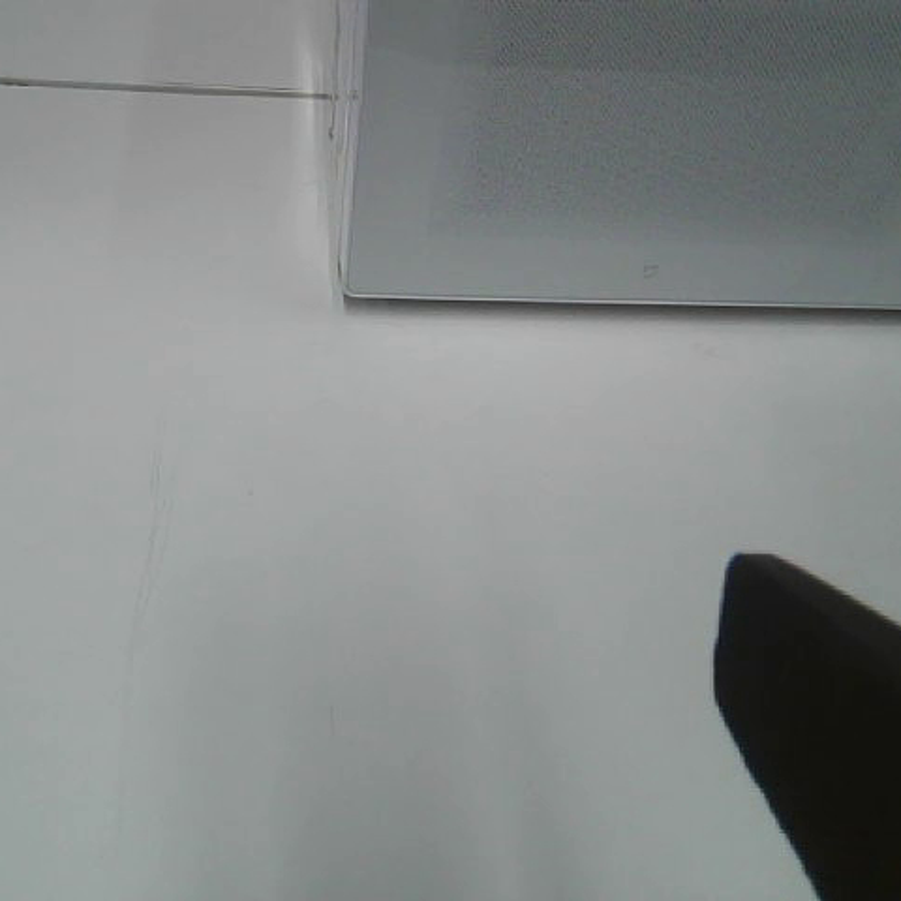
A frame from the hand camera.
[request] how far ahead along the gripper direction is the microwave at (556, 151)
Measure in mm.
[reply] Approximately 391 mm.
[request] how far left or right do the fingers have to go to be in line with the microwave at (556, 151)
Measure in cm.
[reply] For the microwave at (556, 151): 11 cm to the right.
